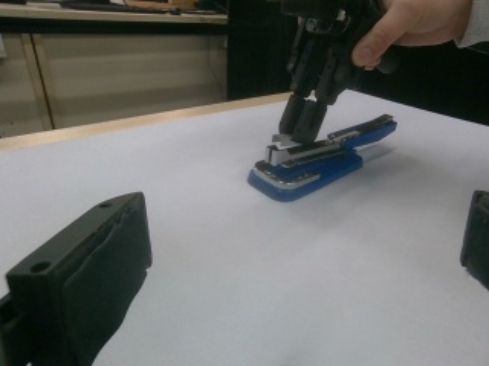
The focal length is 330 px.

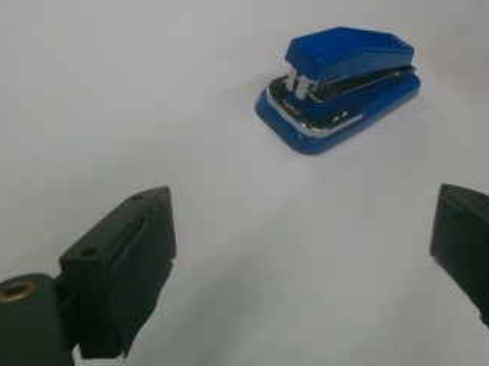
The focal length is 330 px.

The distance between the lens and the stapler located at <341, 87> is 20 centimeters.
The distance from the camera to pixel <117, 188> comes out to 17 centimeters.
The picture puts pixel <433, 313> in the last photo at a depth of 15 centimeters.
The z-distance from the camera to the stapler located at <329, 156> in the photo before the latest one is 34 centimeters.
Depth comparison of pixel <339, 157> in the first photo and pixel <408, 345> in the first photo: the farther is pixel <339, 157> in the first photo.
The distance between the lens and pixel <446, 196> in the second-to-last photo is 32 centimeters.
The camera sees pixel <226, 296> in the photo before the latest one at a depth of 20 centimeters.
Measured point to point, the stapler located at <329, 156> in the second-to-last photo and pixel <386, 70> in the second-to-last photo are 11 centimeters apart.
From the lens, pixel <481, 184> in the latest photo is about 20 centimeters away.
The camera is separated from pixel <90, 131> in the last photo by 19 centimeters.
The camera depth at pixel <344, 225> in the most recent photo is 17 centimeters.
